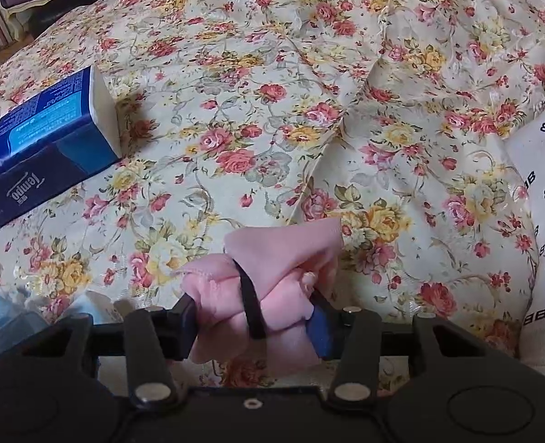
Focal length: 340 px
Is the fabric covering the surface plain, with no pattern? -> No, it is covered in a floral pattern.
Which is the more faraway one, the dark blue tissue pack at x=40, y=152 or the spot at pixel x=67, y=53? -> I think the spot at pixel x=67, y=53.
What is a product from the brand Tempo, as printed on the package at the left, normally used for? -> Wiping noses or hands
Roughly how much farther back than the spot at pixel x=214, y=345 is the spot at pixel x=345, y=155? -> 10.3 cm farther.
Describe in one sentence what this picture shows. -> A dark gripper is close to a bundle of pink cloth held by a black band, on a surface covered with floral fabric, with a blue package off to the left.
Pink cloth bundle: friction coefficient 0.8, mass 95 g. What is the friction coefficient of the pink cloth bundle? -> 0.8
